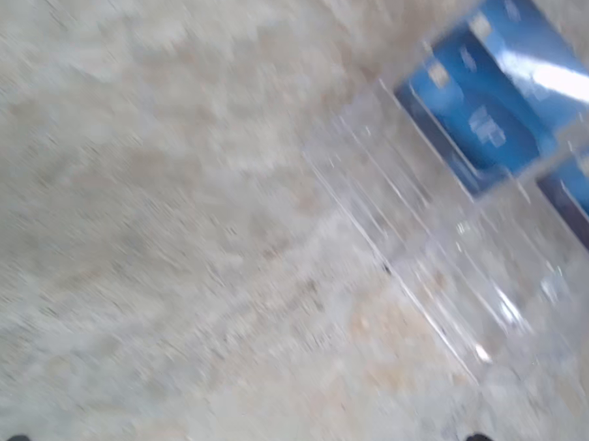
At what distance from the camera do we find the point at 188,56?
29.6 centimetres

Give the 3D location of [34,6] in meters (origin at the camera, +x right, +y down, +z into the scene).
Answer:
(-0.167, -0.128, 0.258)

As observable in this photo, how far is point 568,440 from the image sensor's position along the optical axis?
1.143 feet

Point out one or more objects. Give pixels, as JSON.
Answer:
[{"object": "clear acrylic stand", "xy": [441, 279]}]

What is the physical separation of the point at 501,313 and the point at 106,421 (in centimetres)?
28.6

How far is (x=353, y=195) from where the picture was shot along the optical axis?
32.2 centimetres

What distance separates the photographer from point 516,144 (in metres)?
0.29

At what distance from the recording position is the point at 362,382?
289 millimetres

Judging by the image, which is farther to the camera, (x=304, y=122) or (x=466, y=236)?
(x=466, y=236)

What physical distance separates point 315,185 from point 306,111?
2.15 inches

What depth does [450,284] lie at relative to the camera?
33.8 cm

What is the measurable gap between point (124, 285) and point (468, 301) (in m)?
0.25

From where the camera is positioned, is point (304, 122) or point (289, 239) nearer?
point (289, 239)

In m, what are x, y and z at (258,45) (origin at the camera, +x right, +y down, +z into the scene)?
(-0.029, -0.122, 0.322)

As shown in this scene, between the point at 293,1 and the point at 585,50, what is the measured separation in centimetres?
33.9

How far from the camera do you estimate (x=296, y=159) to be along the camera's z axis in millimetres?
311

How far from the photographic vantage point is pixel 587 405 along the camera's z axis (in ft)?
1.20
